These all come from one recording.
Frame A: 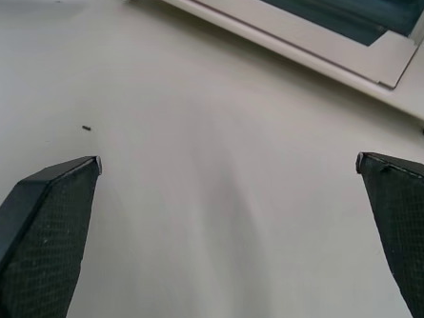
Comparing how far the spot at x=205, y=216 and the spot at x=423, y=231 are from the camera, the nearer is the spot at x=423, y=231.
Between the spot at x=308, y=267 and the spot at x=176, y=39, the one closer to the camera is the spot at x=308, y=267.
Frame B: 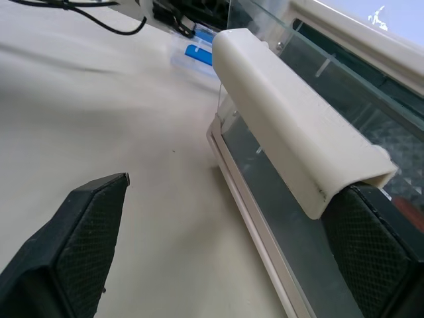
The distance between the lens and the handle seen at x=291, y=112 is 0.094 m.
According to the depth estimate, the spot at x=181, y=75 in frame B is 0.484 m from the camera.
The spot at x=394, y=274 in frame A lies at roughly 0.088 m from the camera.
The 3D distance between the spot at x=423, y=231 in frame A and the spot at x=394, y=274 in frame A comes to 0.019 m.
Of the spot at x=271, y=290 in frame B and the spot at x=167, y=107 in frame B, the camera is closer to the spot at x=271, y=290 in frame B.
